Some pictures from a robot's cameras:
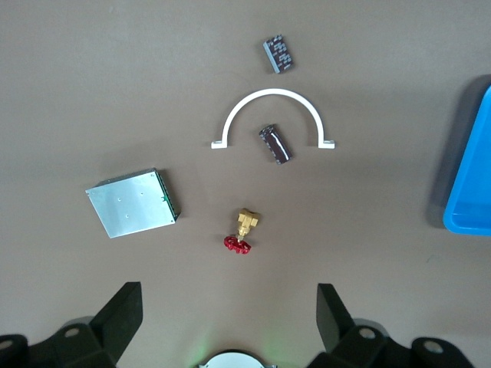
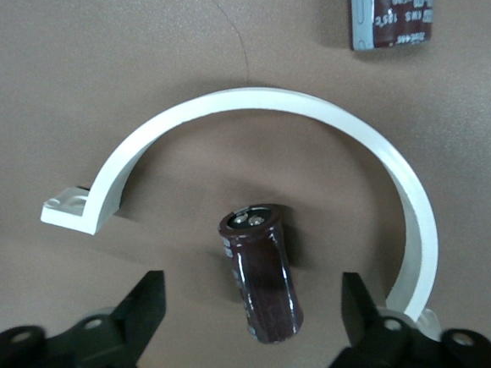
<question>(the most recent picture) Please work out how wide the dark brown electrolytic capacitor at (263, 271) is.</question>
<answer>~2.4 cm.</answer>
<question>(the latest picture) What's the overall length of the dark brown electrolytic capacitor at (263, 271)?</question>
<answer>~6.6 cm.</answer>
